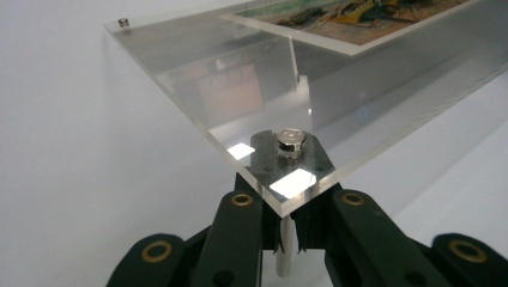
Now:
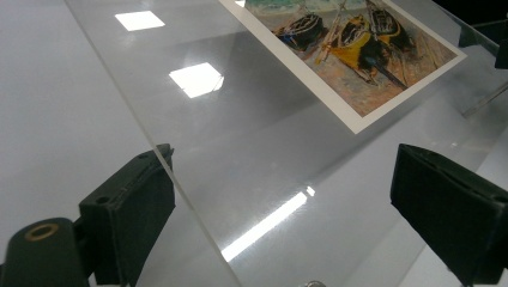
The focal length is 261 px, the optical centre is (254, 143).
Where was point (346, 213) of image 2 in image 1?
[375, 172]
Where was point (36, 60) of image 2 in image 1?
[102, 79]
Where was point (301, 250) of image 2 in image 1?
hidden
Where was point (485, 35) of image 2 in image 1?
out of view
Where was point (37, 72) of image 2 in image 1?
[102, 86]
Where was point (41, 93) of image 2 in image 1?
[104, 100]
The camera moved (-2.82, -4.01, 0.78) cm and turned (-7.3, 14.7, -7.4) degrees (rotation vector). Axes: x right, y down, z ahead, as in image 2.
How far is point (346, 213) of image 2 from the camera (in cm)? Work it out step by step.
Match in image 1: (375, 172)
Lens distortion: small
With the camera's turn undone = (375, 172) rotated by (7.3, -14.7, 7.4) degrees = (298, 148)
Shift in y = 148 − 213 = -65 px
Pixels from centre = 148 − 143 = 5 px
Depth = (focal length × move down − pixels from centre × move ahead) ÷ shift = (261 × (-4.01) − 5 × 0.78) ÷ (-65) = (-1046.61 − 3.9) ÷ (-65) = -1050.51 ÷ (-65) = 16.2 cm
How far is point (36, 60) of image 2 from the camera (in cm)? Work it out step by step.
Match in image 1: (102, 79)
Lens distortion: small
With the camera's turn undone = (102, 79) rotated by (7.3, -14.7, 7.4) degrees = (-3, -7)
Shift in y = -7 − 60 = -67 px
Pixels from centre = -7 − 143 = -150 px
Depth = (focal length × move down − pixels from centre × move ahead) ÷ shift = (261 × (-4.01) − (-150) × 0.78) ÷ (-67) = (-1046.61 − (-117)) ÷ (-67) = -929.61 ÷ (-67) = 13.9 cm
